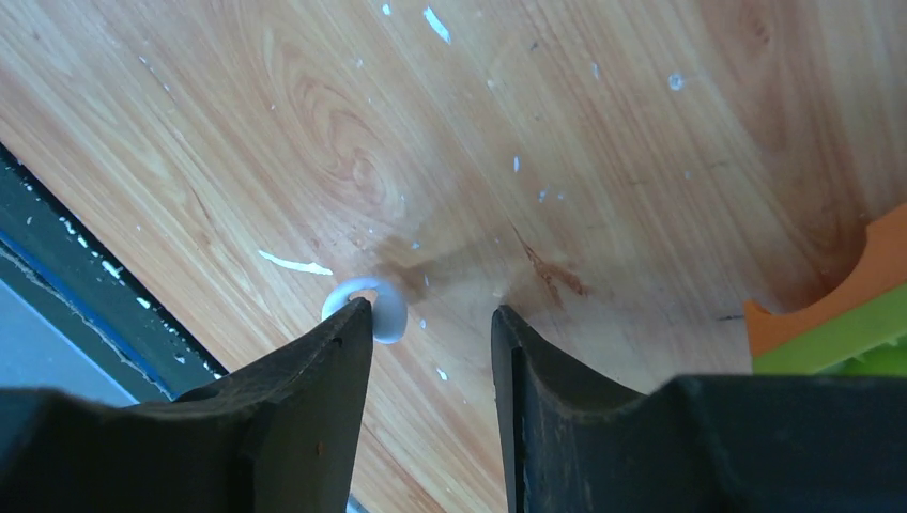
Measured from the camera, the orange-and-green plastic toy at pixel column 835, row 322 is 8.6 cm away.
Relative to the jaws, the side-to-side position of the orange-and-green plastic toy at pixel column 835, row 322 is 8.0 cm right.
